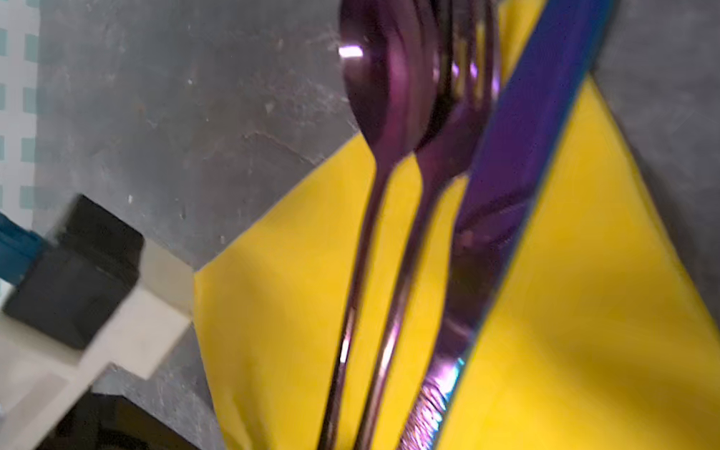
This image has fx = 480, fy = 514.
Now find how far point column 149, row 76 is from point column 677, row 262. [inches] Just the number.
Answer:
11.3
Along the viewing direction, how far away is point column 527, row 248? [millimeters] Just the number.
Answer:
130
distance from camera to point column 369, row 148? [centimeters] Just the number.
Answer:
16.4
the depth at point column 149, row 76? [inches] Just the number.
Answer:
11.6
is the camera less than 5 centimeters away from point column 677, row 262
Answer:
no
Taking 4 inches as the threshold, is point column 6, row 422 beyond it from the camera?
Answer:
yes
